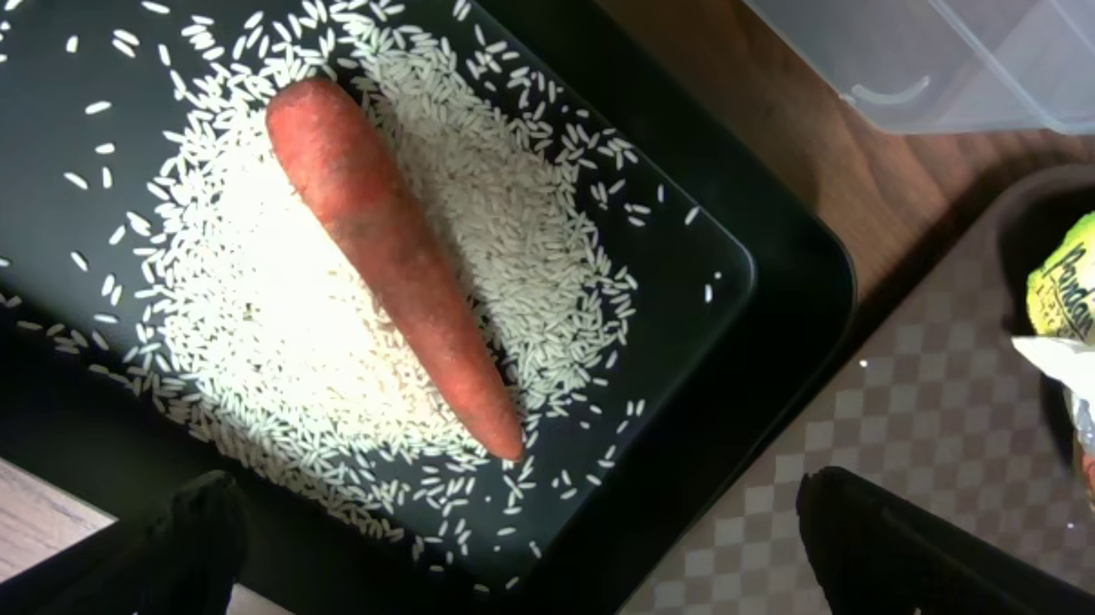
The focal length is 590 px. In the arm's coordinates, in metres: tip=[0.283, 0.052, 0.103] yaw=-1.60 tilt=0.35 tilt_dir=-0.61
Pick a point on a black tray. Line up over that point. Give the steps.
Black tray: pixel (109, 452)
Going straight down, the gripper lands at: (460, 356)
Gap right in the picture ≈ -0.101 m
Gap up in the picture ≈ -0.025 m
Picture right, in the arm's axes = (cos(yaw), sin(yaw)) = (cos(-1.60), sin(-1.60)) = (-0.029, -1.000)
Picture up, in the arm's axes = (-sin(yaw), cos(yaw)) = (1.000, -0.029)
Move = gap right × picture right + gap up × picture up = -0.101 × (-0.029, -1.000) + (-0.025) × (1.000, -0.029) = (-0.022, 0.102) m
New position = tip + move = (0.283, 0.052) + (-0.022, 0.102) = (0.261, 0.154) m
Length of the move = √((-0.022)² + 0.102²) = 0.104 m
Lined up already (within 0.02 m)? 0.104 ≥ 0.02, so no
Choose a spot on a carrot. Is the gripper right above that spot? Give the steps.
Carrot: pixel (330, 149)
Going straight down, the gripper lands at: (460, 356)
Gap right in the picture ≈ -0.036 m
Gap up in the picture ≈ 0.060 m
Picture right, in the arm's axes = (cos(yaw), sin(yaw)) = (cos(-1.60), sin(-1.60)) = (-0.029, -1.000)
Picture up, in the arm's axes = (-sin(yaw), cos(yaw)) = (1.000, -0.029)
Move = gap right × picture right + gap up × picture up = -0.036 × (-0.029, -1.000) + 0.060 × (1.000, -0.029) = (0.061, 0.034) m
New position = tip + move = (0.283, 0.052) + (0.061, 0.034) = (0.344, 0.086) m
Length of the move = √(0.061² + 0.034²) = 0.070 m
Lined up (within 0.02 m)? 0.070 ≥ 0.02, so no
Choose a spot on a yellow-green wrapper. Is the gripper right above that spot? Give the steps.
Yellow-green wrapper: pixel (1061, 283)
Going straight down, the gripper lands at: (460, 356)
Gap right in the picture ≈ 0.234 m
Gap up in the picture ≈ 0.017 m
Picture right, in the arm's axes = (cos(yaw), sin(yaw)) = (cos(-1.60), sin(-1.60)) = (-0.029, -1.000)
Picture up, in the arm's axes = (-sin(yaw), cos(yaw)) = (1.000, -0.029)
Move = gap right × picture right + gap up × picture up = 0.234 × (-0.029, -1.000) + 0.017 × (1.000, -0.029) = (0.010, -0.234) m
New position = tip + move = (0.283, 0.052) + (0.010, -0.234) = (0.293, -0.182) m
Length of the move = √(0.010² + (-0.234)²) = 0.234 m
Lined up (within 0.02 m)? 0.234 ≥ 0.02, so no
